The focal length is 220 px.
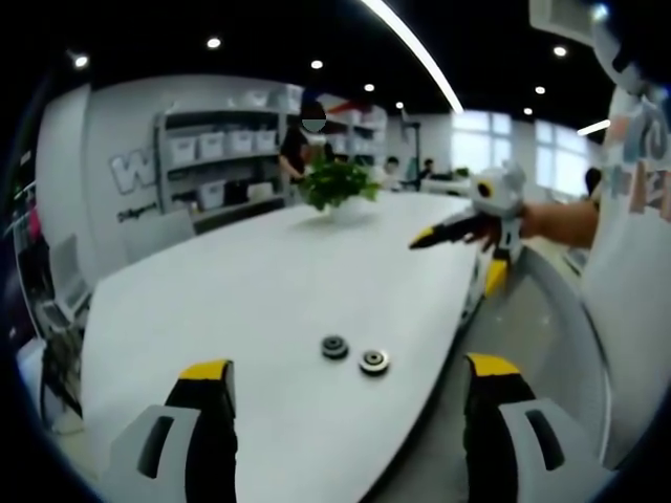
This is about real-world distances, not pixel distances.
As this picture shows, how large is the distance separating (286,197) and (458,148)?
3985 mm

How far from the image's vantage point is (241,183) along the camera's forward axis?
2182 millimetres

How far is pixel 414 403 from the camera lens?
235 mm

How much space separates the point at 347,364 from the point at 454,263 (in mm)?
446

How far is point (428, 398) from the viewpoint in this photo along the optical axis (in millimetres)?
243

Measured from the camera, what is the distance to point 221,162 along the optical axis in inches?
90.47

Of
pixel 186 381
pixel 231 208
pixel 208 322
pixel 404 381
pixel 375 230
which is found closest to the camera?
pixel 186 381

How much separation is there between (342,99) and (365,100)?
689mm

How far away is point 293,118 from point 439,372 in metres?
3.13

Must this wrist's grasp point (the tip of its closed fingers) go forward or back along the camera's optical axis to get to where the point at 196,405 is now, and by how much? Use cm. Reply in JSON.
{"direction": "back", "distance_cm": 5.9}

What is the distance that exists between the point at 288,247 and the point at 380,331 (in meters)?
0.50

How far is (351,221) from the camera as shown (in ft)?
3.39

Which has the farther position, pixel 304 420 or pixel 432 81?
pixel 432 81

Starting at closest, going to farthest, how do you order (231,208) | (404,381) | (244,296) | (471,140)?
(404,381) → (244,296) → (231,208) → (471,140)

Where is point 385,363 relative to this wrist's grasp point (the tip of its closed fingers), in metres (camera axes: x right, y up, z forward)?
(0.054, -0.092, 0.172)

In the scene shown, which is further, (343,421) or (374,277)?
(374,277)

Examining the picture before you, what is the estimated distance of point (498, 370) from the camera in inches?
3.05

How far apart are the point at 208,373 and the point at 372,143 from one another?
15.050 ft

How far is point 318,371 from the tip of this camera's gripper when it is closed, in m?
0.22

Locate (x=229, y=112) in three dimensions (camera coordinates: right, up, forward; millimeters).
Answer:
(-1204, 1510, 1735)

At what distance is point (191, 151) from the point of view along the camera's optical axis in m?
1.56

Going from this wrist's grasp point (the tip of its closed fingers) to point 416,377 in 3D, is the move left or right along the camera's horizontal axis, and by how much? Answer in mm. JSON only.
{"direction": "right", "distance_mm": 100}

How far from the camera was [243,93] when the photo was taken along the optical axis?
182.2cm

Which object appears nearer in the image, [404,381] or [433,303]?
[404,381]

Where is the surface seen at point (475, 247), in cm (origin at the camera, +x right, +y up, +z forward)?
(46.4, 3.3, 69.4)

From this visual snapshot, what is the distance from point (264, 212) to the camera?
2.93 metres

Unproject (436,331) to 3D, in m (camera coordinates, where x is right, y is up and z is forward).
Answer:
(0.164, -0.133, 0.358)
